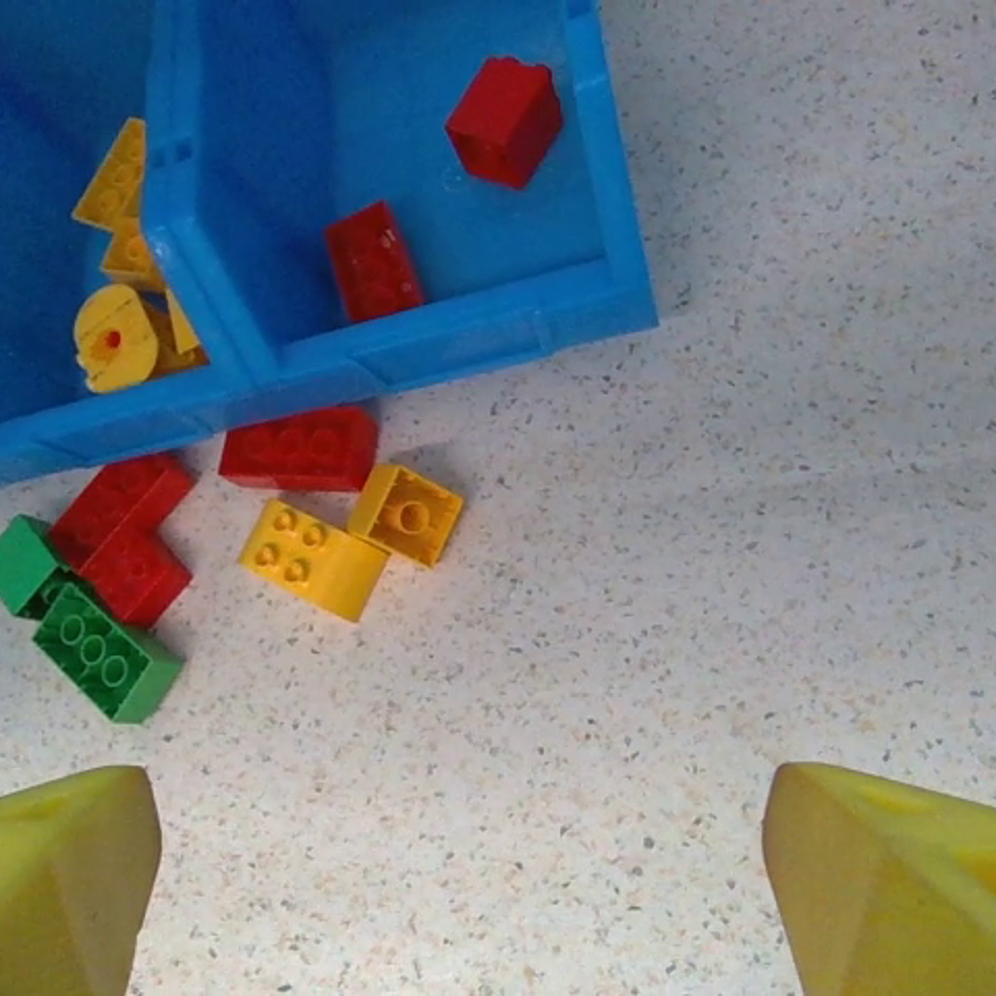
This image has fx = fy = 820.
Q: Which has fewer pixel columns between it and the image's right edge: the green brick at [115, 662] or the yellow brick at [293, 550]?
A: The yellow brick.
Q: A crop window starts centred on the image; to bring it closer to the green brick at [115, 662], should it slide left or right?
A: Left.
